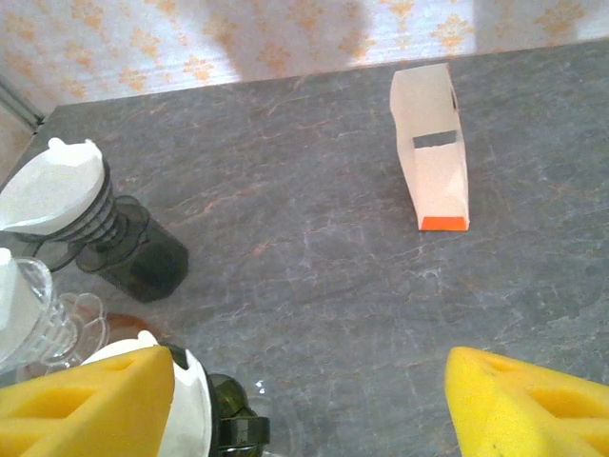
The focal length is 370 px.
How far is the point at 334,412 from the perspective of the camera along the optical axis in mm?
353

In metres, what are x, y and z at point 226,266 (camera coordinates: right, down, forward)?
(-0.103, 0.051, 0.470)

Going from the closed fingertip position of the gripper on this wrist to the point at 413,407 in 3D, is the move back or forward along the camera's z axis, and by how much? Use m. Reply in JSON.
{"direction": "forward", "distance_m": 0.246}

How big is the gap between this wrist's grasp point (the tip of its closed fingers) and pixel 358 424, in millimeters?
294

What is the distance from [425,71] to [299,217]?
0.735ft

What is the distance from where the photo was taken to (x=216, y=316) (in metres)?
0.436

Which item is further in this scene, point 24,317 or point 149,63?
point 149,63

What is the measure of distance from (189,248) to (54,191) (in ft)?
0.626

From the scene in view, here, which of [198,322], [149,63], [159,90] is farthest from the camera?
[159,90]

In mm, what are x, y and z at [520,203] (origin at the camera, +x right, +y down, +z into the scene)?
(243, -25, 423)

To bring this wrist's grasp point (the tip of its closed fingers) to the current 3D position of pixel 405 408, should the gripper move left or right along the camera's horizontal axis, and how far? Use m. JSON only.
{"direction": "right", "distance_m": 0.089}

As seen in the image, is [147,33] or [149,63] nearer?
[147,33]

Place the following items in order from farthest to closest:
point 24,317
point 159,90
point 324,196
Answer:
point 159,90
point 324,196
point 24,317

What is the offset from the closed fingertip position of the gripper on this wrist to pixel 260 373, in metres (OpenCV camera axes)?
(-0.051, 0.120, 0.296)

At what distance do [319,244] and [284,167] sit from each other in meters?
0.143

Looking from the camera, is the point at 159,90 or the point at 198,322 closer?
the point at 198,322

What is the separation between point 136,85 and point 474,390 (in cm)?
79.5

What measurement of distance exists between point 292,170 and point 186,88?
1.079 ft

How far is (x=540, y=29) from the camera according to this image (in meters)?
0.536

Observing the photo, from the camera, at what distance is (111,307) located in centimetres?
47.7

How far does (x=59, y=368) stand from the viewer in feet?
1.123

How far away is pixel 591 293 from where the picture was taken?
13.99 inches

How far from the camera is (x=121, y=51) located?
0.657m

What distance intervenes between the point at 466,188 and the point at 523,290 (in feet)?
0.403

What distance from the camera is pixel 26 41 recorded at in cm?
66.5

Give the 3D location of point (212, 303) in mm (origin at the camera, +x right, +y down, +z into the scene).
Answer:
(-115, 93, 446)

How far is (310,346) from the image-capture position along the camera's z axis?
392 mm
